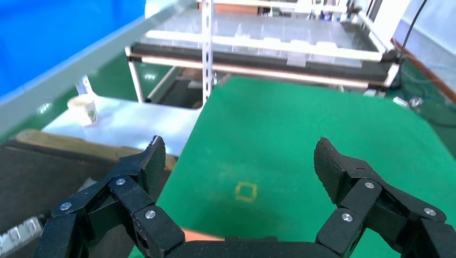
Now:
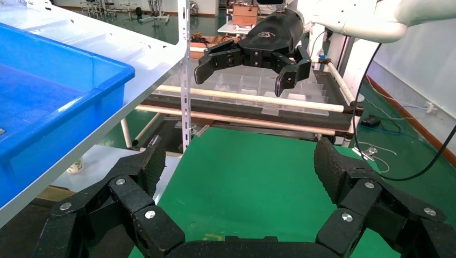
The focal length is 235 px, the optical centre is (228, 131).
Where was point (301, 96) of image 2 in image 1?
[331, 44]
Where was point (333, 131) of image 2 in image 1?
[366, 84]
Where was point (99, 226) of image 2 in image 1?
on the gripper
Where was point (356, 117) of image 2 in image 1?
[395, 67]
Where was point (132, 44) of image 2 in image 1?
out of view
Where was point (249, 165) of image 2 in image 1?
[279, 114]
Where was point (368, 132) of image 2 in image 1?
[389, 95]
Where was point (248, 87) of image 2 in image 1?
[270, 36]
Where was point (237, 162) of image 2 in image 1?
[266, 111]
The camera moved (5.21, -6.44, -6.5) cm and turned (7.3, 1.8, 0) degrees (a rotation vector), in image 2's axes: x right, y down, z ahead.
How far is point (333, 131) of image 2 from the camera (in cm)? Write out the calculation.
In image 1: (366, 84)
Lens distortion: small
Corrected for the turn = (366, 84) rotated by (-7.3, -1.8, 0) degrees = (354, 115)
Parallax in x = 354 - 333 = 21 px
Pixels from centre = 354 - 228 = 126 px
Depth = (focal length × move right - pixels from centre × move ahead) / parallax = (235 × 5.21 - 126 × (-6.5)) / 21 = (1224.35 - (-819)) / 21 = 2043.35 / 21 = 97.3 cm
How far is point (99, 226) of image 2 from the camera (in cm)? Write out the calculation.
In image 1: it moves with the camera, so can't triangulate
Depth by eye ≈ 9.9 cm
